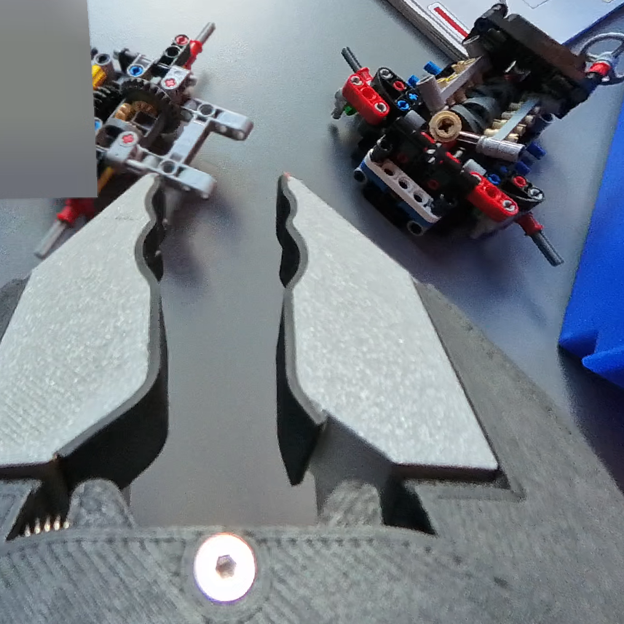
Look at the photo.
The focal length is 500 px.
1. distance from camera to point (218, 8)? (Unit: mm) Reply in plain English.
Point (218, 8) has a depth from the camera of 231 millimetres.
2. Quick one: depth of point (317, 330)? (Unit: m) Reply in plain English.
The depth of point (317, 330) is 0.087 metres.
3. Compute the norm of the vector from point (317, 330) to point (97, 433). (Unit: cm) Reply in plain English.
The segment joining point (317, 330) and point (97, 433) has a length of 3.8 centimetres.
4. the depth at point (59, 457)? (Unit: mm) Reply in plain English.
From where the picture was taken, point (59, 457) is about 63 millimetres away.
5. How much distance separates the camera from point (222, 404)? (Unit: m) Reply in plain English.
In camera coordinates, point (222, 404) has a depth of 0.182 metres.
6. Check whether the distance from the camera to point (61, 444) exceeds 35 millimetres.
Yes
